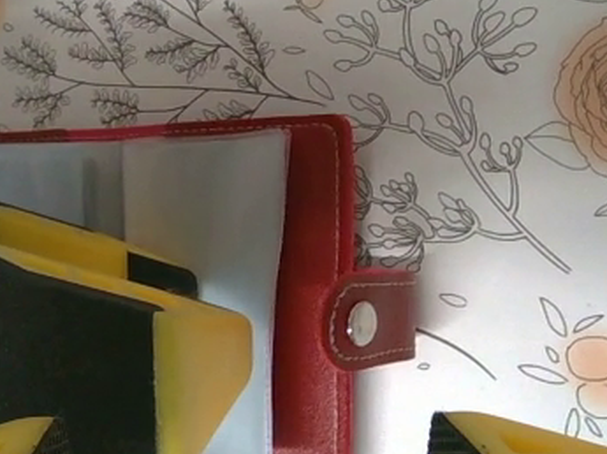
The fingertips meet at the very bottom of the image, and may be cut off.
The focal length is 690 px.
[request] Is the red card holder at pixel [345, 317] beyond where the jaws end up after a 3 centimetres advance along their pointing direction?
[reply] yes
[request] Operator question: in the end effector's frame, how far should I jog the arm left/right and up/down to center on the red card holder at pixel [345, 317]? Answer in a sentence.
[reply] Move 2.3 centimetres right and 2.4 centimetres down.
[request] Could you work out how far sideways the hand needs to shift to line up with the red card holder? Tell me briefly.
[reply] About 2.3 centimetres right.
